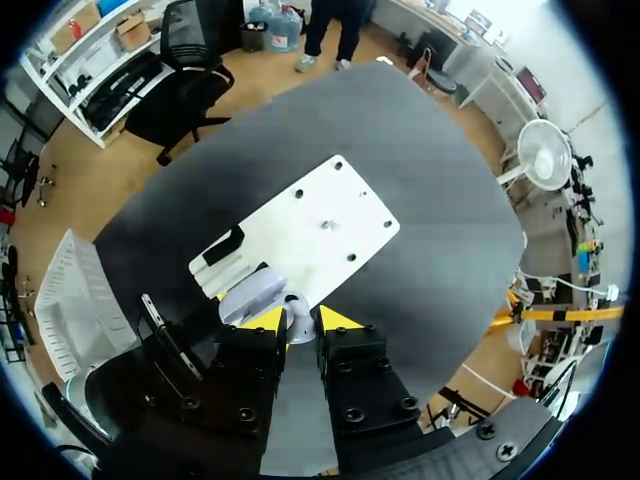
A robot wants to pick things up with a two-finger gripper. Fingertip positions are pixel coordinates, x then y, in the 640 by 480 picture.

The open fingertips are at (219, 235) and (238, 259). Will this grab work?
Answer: Yes

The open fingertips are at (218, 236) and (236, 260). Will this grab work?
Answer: Yes

